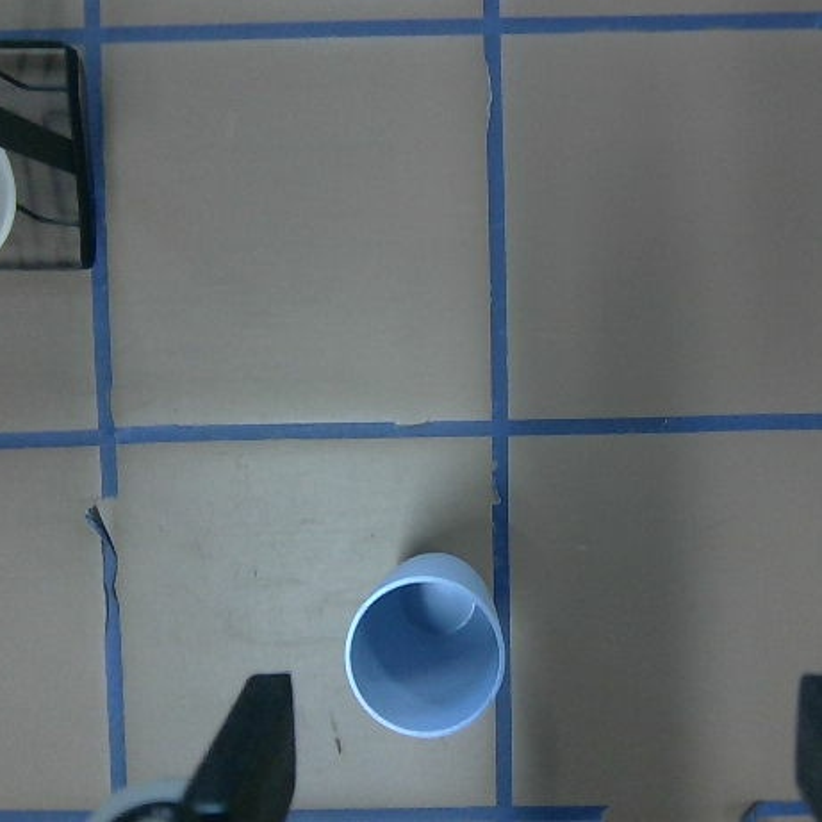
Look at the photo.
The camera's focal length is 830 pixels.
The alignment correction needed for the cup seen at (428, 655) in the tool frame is 4.3 cm to the left and 13.2 cm down.
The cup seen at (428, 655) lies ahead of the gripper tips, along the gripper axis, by 31.7 cm.
